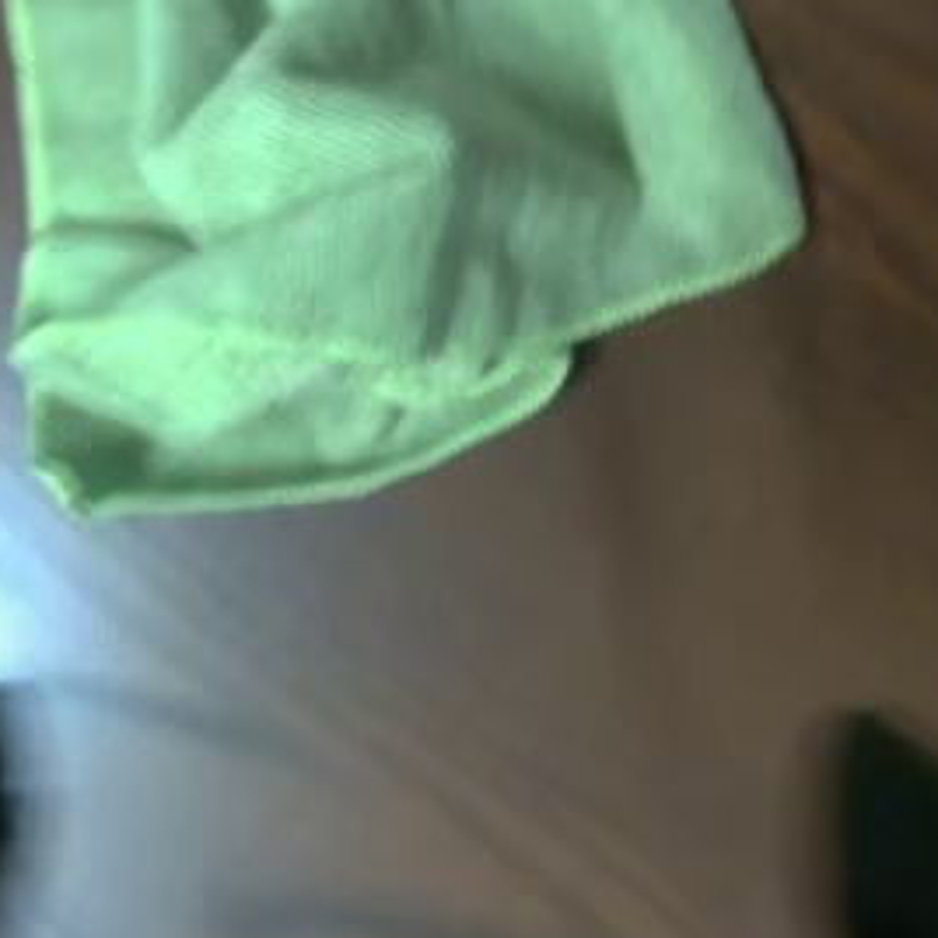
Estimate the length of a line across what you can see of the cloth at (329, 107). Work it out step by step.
Physical size ≈ 18.5 cm
Endpoints: (23, 136), (758, 68)
Size in the image = sqrt((758 - 23)^2 + (136 - 68)^2) = 738 px
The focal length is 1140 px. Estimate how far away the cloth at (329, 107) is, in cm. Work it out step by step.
Depth = focal length * physical size / size in the image = 1140 * 18.5 / 738 = 28.6 cm
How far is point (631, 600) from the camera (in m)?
0.288
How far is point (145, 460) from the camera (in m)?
0.285
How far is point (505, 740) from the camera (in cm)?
28.9
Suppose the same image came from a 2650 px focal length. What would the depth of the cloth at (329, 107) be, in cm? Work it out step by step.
Depth = focal length * physical size / size in the image = 2650 * 18.5 / 738 = 66.4 cm
